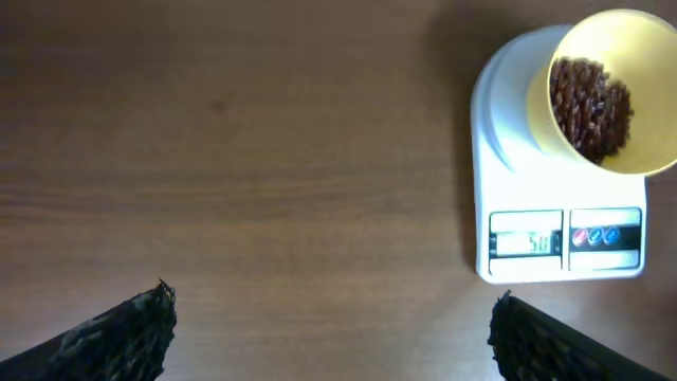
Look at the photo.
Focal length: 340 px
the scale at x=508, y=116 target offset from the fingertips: right by 14.0 centimetres, up by 0.3 centimetres and forward by 21.1 centimetres
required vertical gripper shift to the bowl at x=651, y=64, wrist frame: up by 4.5 centimetres
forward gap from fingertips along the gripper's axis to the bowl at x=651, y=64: 20.9 centimetres
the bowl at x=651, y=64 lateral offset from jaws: right by 24.1 centimetres
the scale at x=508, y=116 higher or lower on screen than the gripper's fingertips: higher
